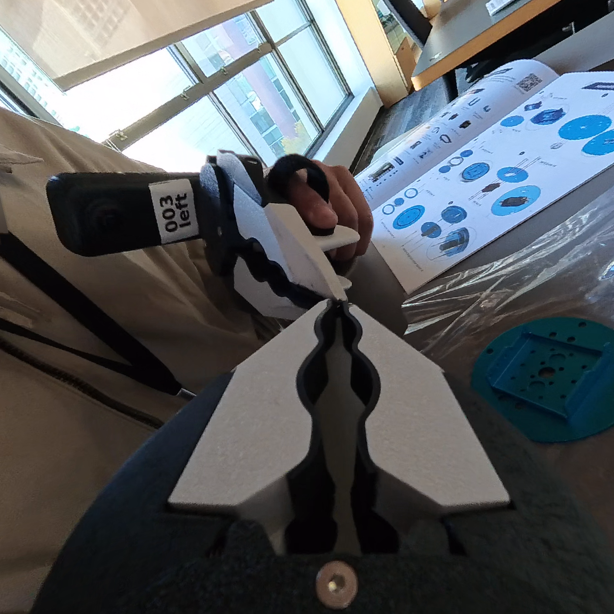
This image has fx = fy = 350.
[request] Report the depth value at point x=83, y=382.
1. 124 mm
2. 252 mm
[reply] 2
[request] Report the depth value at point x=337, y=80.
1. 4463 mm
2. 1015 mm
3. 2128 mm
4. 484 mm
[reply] 1
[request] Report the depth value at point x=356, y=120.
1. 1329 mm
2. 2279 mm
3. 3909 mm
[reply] 3
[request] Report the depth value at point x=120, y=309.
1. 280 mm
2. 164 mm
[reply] 1
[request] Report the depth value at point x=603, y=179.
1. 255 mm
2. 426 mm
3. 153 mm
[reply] 1
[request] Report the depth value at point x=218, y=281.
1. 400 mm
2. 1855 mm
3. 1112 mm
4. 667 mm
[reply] 1
